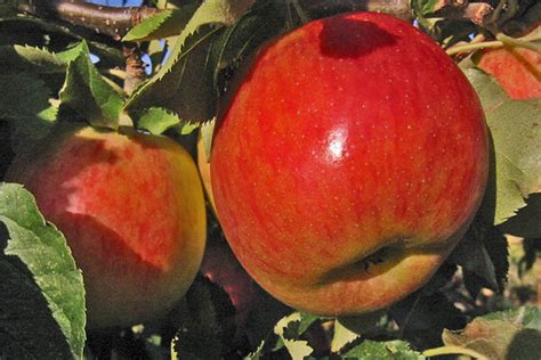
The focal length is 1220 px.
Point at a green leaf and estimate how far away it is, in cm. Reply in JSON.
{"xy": [89, 90], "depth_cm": 37.9}
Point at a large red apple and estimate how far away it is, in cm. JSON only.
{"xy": [349, 163], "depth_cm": 32.1}
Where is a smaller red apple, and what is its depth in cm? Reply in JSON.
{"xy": [121, 217], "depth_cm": 37.0}
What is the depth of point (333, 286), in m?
0.350
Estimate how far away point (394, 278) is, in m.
0.356
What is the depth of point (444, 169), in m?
0.327
